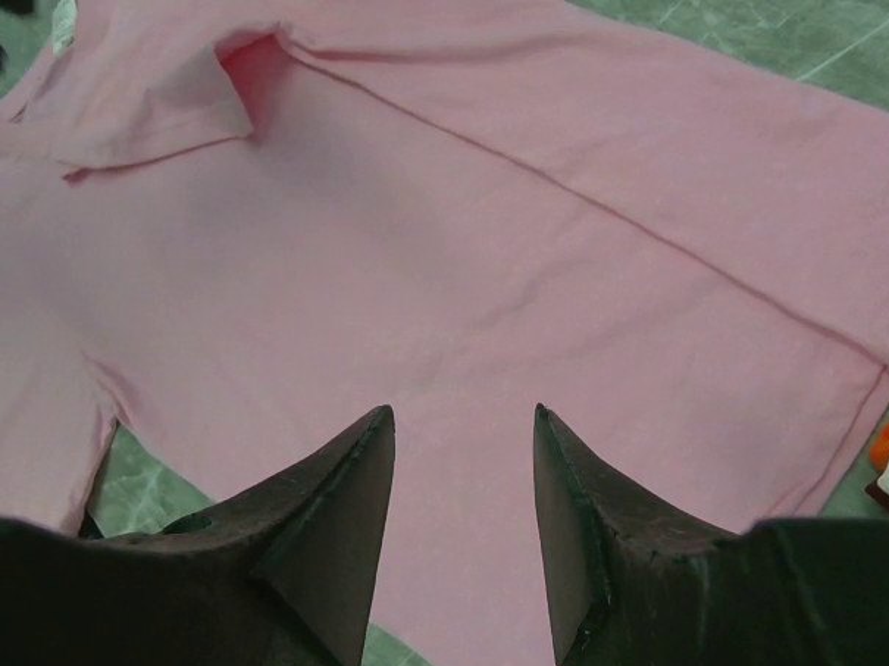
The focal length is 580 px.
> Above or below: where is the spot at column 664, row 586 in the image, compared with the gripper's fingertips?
Below.
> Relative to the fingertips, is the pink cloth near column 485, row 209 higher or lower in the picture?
Higher.
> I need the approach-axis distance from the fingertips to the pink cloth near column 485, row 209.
Roughly 19.4 cm.
